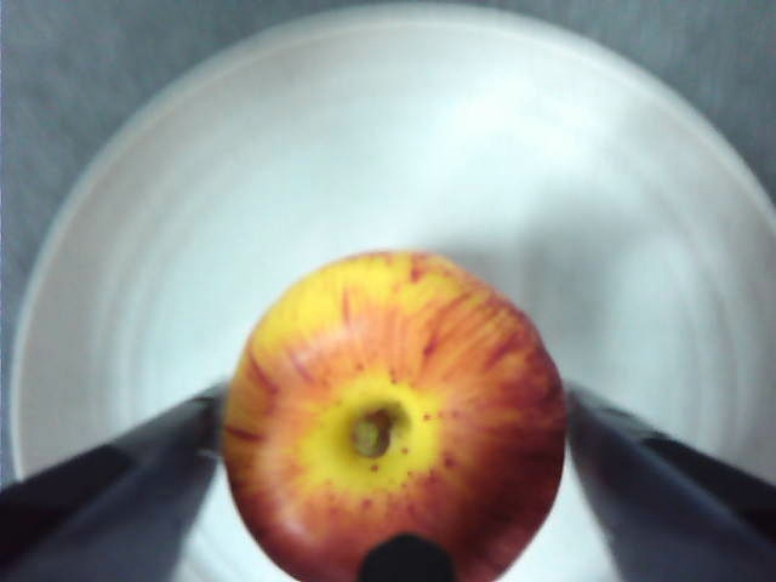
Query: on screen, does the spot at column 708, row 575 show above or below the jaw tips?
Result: In the picture, the spot at column 708, row 575 is below the jaw tips.
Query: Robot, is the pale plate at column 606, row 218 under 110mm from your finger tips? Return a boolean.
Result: true
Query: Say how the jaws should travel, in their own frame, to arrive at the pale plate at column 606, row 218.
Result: It's 0.061m to the right, 0.034m up and 0.041m forward in the gripper's frame.
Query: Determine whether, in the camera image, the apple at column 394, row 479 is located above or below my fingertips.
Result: In the camera image, the apple at column 394, row 479 is below the fingertips.
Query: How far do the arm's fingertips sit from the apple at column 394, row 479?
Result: The fingertips are 0.038m from the apple at column 394, row 479.
